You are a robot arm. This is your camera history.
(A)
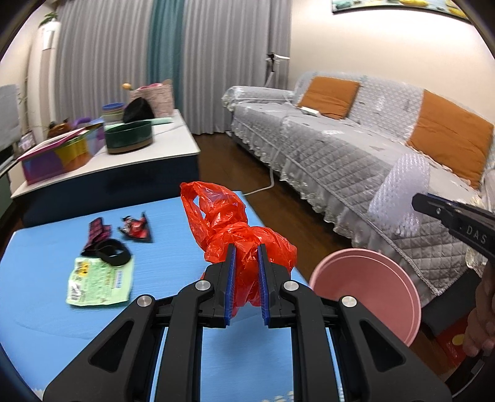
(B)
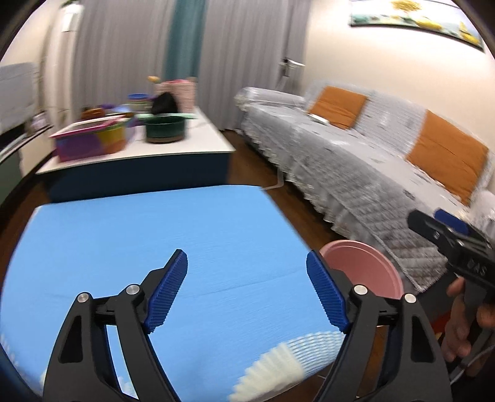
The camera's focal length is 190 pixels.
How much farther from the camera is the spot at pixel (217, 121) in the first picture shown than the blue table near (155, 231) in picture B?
178.8cm
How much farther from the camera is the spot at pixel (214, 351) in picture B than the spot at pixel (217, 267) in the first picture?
9.1cm
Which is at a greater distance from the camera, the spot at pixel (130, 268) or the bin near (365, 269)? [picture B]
the bin near (365, 269)
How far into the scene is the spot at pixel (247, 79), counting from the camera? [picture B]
about 198.3cm
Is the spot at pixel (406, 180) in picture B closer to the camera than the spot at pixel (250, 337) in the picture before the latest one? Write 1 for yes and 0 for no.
0
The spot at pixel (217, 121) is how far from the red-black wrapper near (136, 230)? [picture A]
about 211.0cm
